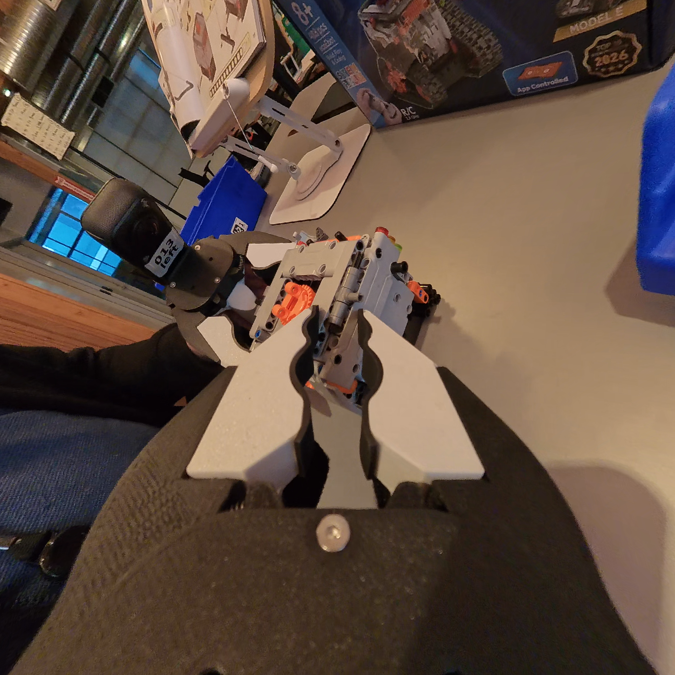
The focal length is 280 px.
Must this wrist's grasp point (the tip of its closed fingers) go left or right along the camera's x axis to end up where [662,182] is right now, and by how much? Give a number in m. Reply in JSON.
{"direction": "right", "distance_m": 0.106}

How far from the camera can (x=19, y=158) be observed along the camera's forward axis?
11.698 feet

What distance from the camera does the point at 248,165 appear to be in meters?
4.11

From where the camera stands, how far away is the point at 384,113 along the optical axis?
378mm

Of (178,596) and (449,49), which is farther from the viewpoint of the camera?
(449,49)

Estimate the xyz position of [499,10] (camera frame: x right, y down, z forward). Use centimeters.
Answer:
(11.4, -23.0, 19.9)

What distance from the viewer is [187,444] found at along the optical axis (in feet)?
0.22

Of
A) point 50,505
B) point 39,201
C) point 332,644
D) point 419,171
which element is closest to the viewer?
point 332,644

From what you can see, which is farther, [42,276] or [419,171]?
[42,276]

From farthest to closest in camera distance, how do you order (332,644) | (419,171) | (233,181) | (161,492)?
(233,181)
(419,171)
(161,492)
(332,644)

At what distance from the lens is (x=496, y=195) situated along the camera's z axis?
23.1 cm

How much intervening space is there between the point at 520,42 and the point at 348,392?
28.6 cm

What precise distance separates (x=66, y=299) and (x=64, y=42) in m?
5.96

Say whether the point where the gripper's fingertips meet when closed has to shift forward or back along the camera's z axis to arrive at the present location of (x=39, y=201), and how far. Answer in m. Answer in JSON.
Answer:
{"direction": "forward", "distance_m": 4.473}

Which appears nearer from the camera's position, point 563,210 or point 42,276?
point 563,210

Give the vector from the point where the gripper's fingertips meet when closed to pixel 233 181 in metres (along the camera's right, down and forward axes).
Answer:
(-0.223, -0.320, 0.454)

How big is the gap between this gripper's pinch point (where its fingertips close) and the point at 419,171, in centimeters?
24.8

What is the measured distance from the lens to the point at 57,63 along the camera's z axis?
4007 mm

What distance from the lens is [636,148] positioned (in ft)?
0.57

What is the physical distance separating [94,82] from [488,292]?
289.65 inches

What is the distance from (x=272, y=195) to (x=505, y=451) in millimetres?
705

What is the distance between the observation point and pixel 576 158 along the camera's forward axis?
197mm

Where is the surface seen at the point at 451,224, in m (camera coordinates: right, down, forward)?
(0.101, -0.101, 0.252)

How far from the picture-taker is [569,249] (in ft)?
0.58

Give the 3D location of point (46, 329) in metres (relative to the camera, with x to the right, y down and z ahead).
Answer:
(-0.723, -0.019, 0.705)

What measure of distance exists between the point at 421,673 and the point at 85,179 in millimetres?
7135

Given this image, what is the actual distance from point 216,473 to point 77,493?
287 millimetres
